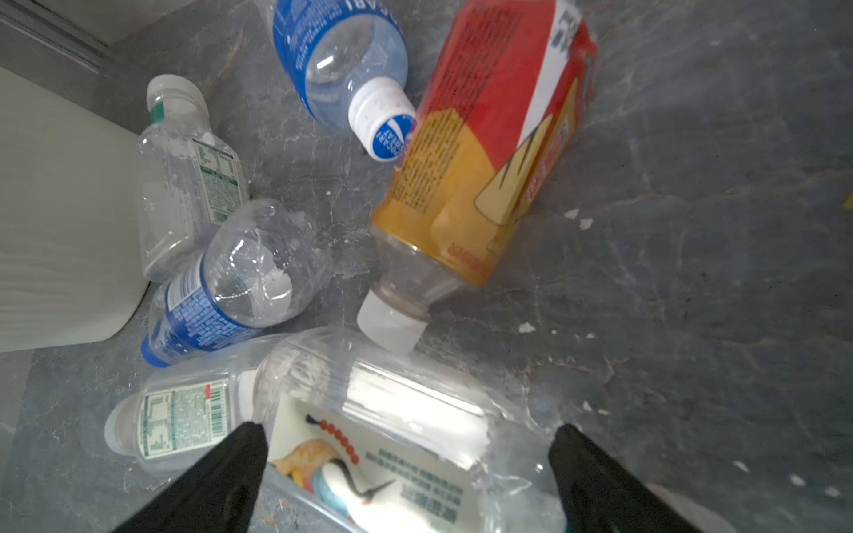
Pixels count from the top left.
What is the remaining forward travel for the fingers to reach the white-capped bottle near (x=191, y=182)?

138mm

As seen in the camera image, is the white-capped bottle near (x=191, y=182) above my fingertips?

yes

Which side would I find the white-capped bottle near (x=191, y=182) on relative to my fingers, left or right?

left

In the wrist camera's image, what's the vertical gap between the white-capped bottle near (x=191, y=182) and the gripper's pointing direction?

46mm up

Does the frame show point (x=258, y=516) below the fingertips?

yes

